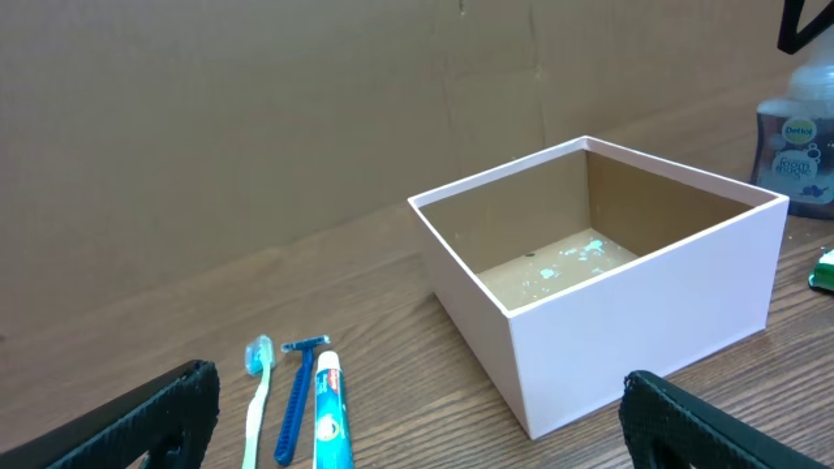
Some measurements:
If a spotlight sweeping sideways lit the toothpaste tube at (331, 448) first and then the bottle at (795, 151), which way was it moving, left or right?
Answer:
Right.
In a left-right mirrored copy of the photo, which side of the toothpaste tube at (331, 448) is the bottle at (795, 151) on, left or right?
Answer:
Left.
